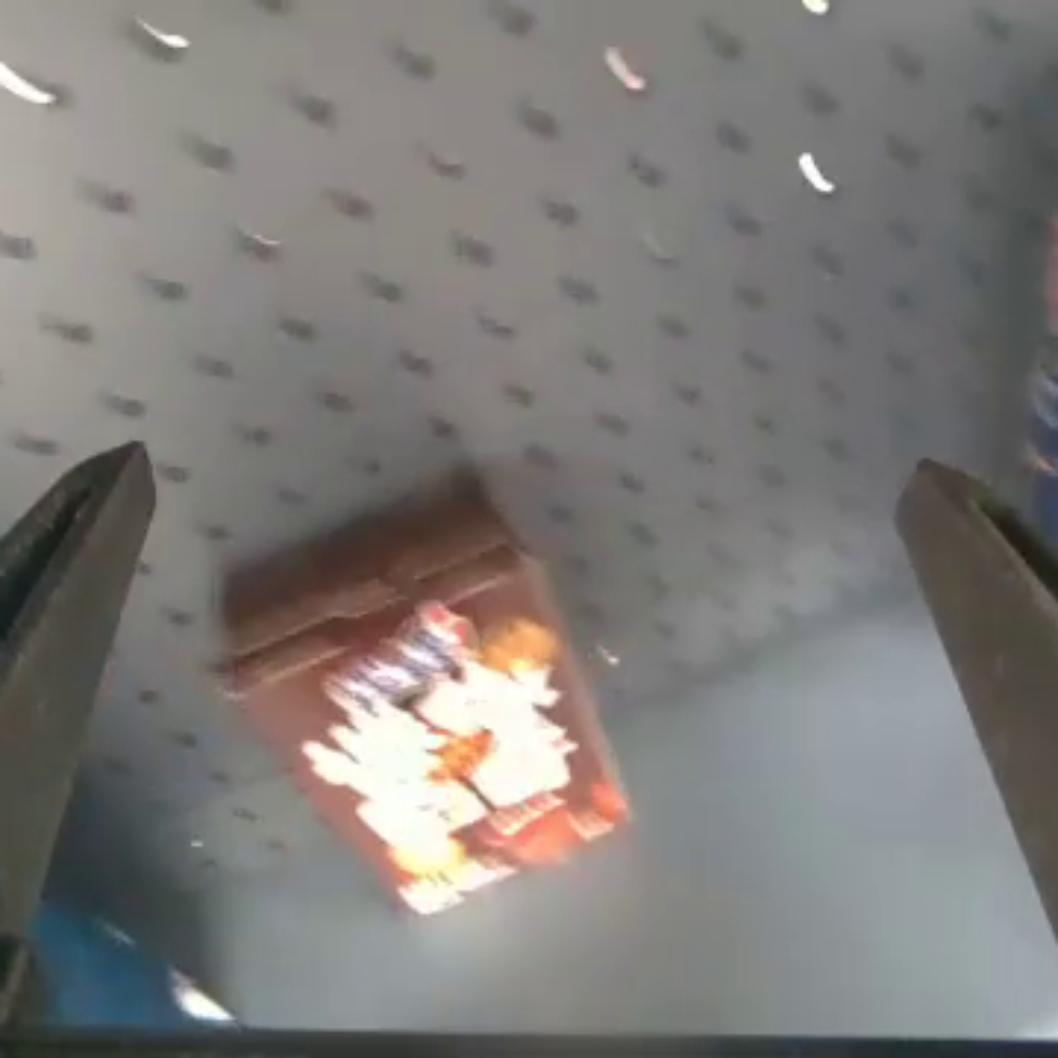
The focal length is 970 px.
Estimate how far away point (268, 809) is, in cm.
36.3
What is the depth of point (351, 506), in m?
0.29
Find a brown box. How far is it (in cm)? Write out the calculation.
Position in the image: (407, 680)
Opposite edges: (292, 764), (569, 642)
Size in pixels = √((569 − 292)² + (764 − 642)²) = 303 px
Real size ≈ 8.8 cm
Distance from the camera = focal length × real size ÷ size in pixels = 970 × 8.8 ÷ 303 = 28.2 cm
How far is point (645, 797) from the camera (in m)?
0.37
